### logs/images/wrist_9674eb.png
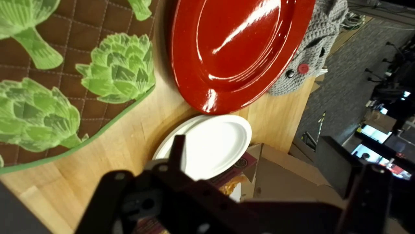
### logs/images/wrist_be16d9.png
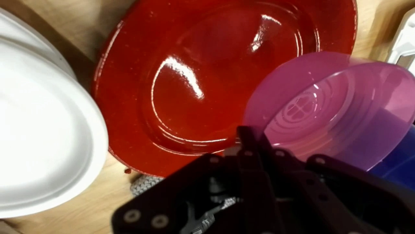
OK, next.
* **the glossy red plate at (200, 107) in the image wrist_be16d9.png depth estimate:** 25.0cm
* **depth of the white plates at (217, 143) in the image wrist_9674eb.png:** 43.4cm
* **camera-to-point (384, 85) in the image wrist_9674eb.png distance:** 386.9cm
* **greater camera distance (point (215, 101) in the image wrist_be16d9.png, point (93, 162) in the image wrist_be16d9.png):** point (215, 101) in the image wrist_be16d9.png
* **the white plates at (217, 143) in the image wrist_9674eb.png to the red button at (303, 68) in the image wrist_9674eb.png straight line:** 20.4cm
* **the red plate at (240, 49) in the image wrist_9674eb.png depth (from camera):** 34.5cm
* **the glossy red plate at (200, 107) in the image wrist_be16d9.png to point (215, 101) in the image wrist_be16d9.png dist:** 1.7cm
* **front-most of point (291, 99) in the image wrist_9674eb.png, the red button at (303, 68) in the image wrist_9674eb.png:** the red button at (303, 68) in the image wrist_9674eb.png
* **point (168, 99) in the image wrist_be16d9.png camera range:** 22.7cm
